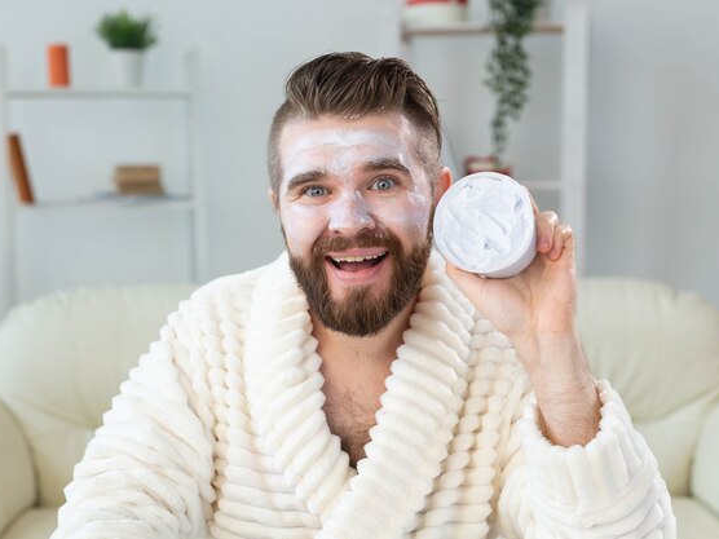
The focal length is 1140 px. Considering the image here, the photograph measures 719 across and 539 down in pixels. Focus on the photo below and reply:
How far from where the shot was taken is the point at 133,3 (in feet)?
11.9

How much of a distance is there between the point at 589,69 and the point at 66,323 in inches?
75.4

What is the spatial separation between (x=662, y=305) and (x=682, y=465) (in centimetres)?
35

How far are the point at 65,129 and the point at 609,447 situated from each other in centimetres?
264

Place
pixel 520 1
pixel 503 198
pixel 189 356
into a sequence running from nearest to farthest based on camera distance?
pixel 503 198 → pixel 189 356 → pixel 520 1

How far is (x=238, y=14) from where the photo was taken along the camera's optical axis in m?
3.67

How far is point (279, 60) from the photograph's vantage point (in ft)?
12.1

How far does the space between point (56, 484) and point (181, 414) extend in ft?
2.90

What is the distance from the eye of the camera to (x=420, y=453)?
1675 mm

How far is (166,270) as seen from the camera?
375cm

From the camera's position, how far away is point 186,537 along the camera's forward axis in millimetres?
1667

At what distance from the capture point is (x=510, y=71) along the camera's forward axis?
3.36 meters

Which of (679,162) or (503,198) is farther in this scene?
(679,162)

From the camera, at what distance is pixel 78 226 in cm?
371

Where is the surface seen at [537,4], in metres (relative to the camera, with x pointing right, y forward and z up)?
(0.51, 3.26, 0.76)

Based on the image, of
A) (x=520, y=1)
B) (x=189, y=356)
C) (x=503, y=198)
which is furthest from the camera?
(x=520, y=1)

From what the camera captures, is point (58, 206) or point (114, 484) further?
point (58, 206)

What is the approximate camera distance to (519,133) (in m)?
3.68

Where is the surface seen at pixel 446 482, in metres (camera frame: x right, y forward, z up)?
(0.13, 1.68, -0.31)

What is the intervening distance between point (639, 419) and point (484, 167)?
1.08 metres

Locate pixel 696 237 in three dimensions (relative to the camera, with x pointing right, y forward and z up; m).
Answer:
(1.10, 3.72, 0.11)

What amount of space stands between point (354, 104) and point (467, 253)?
34 cm
